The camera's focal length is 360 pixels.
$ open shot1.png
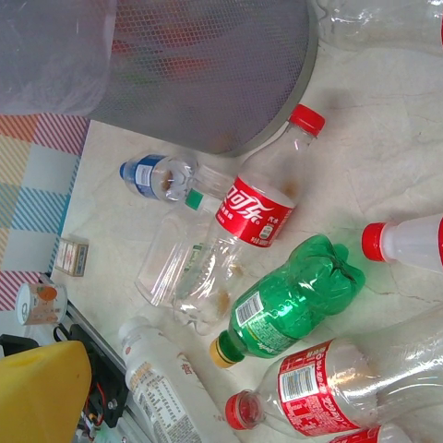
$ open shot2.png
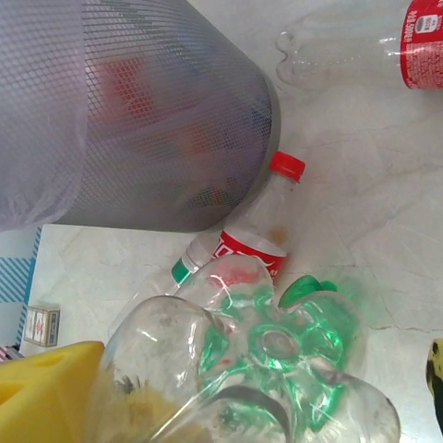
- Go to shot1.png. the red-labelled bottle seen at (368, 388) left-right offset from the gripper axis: 6.9 centimeters to the right.
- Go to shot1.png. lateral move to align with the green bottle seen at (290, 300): 1.9 centimeters to the right.
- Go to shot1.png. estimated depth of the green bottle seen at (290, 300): 27.9 centimeters.
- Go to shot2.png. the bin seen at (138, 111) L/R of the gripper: Left.
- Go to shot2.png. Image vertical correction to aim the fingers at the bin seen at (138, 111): Up.
